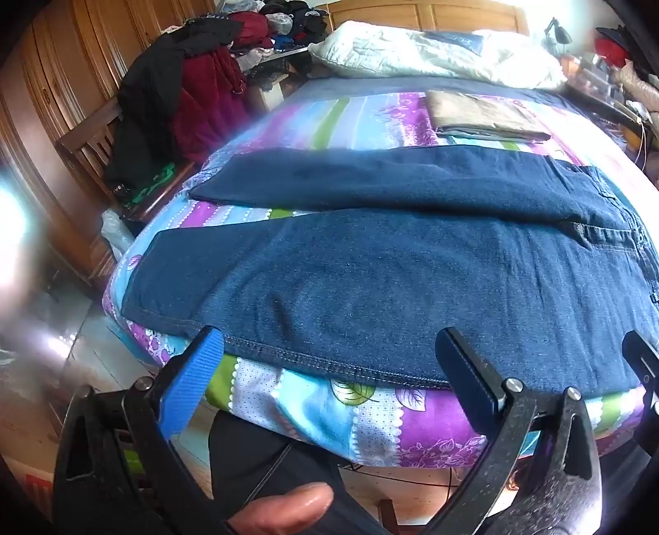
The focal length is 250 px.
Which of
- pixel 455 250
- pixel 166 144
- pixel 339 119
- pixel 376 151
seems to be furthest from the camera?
pixel 166 144

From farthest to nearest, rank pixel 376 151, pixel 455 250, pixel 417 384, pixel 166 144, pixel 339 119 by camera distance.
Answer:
pixel 166 144, pixel 339 119, pixel 376 151, pixel 455 250, pixel 417 384

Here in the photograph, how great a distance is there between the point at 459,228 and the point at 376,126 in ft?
1.385

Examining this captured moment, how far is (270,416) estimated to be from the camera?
8.88 inches

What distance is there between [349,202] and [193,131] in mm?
988

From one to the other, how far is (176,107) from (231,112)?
0.282 m

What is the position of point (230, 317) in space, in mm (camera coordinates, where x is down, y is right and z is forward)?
(57, -108, 272)

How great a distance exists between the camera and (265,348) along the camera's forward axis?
9.58 inches

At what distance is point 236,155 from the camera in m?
0.601

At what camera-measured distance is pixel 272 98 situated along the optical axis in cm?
114.2

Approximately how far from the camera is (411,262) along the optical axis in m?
0.281

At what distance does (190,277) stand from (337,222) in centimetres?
22.2

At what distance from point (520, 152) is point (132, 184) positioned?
141.3cm

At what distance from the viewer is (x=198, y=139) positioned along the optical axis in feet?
3.073

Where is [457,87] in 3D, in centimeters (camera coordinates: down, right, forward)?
(-76.1, 55.9, 76.7)

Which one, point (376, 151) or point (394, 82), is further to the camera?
point (394, 82)

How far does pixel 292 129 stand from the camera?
0.684 metres

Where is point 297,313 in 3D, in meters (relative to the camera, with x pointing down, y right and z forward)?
(0.049, -0.029, 0.260)

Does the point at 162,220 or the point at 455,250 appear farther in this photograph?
the point at 162,220

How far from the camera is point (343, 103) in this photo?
2.524ft

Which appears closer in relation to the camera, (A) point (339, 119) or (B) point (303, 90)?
(A) point (339, 119)

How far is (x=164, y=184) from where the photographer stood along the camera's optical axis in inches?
33.92

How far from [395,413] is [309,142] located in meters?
0.610
